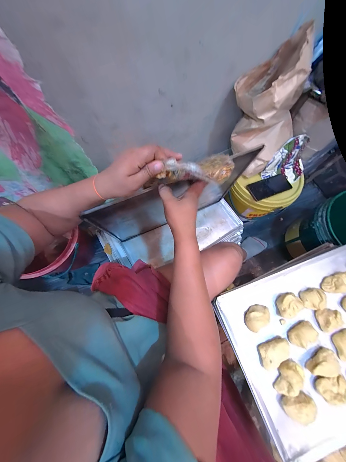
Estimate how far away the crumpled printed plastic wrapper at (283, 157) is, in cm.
58.2
